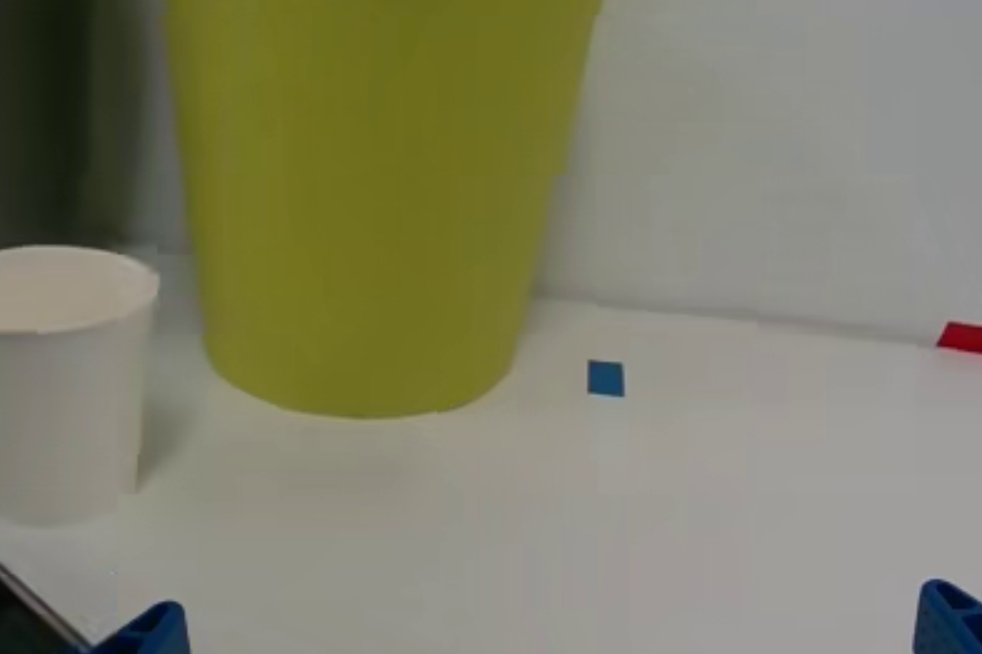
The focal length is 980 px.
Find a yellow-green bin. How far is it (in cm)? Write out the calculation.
Pixel: (368, 148)
Edges: (175, 114), (557, 174)
Apparent size = √((557 - 175)² + (174 - 114)²) = 387 px
Real size ≈ 16.6 cm
Depth = focal length · real size / apparent size = 980 · 16.6 / 387 = 42.0 cm
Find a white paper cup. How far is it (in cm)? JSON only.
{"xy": [48, 375], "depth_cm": 31.1}
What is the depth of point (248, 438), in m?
0.416
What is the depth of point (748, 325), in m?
0.614
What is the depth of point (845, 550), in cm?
40.3
